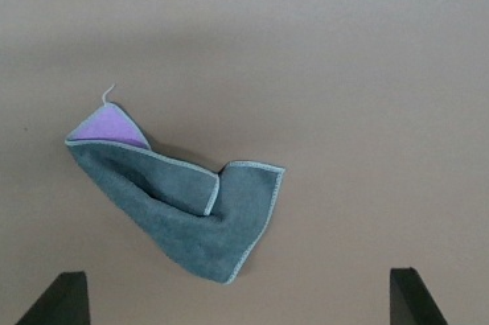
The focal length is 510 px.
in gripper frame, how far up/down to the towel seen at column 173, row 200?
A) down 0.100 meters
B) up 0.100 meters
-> A)
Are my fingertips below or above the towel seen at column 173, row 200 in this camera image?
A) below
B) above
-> A)
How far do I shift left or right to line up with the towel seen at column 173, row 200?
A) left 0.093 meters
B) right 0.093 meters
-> A)
